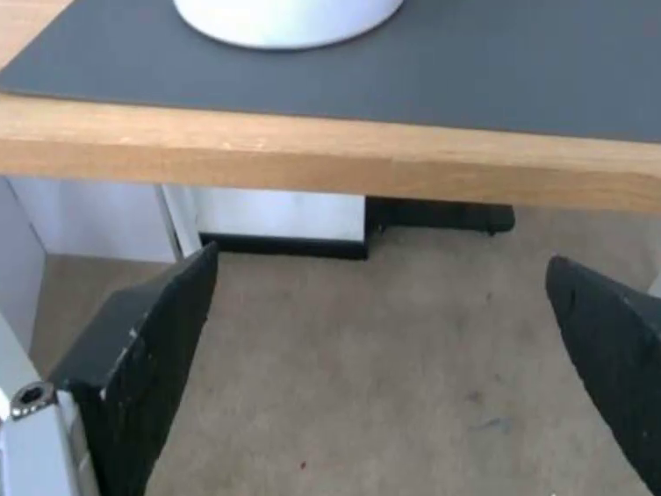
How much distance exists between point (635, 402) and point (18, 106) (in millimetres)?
354

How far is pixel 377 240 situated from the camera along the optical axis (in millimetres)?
1299

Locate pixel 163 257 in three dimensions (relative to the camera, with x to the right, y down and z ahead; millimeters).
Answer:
(-493, 23, 1286)

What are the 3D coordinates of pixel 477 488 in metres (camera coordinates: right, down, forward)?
(0.308, 0.381, 0.879)

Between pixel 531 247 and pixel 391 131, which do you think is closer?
pixel 391 131

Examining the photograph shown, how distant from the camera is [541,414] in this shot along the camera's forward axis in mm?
972

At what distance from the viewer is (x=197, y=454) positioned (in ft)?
3.061

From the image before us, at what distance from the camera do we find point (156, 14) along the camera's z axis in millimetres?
354

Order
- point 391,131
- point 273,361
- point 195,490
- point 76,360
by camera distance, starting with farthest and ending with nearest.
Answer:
point 273,361 > point 195,490 > point 391,131 > point 76,360

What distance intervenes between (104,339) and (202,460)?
0.931m

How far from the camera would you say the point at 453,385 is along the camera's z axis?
1.020 meters

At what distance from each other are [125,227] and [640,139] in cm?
125.3

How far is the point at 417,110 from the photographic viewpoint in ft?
0.908

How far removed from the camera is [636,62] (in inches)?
11.62

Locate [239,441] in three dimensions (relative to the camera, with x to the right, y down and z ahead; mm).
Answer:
(-204, 323, 951)

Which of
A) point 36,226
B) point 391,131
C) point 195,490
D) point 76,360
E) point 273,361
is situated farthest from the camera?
point 36,226

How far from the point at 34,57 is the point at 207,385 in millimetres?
797

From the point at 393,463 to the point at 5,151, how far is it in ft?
2.690

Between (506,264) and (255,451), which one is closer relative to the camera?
(255,451)

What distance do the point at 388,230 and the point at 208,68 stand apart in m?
1.048

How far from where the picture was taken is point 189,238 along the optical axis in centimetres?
121.7

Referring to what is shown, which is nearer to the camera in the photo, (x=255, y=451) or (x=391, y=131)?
(x=391, y=131)

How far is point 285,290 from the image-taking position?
119.9cm
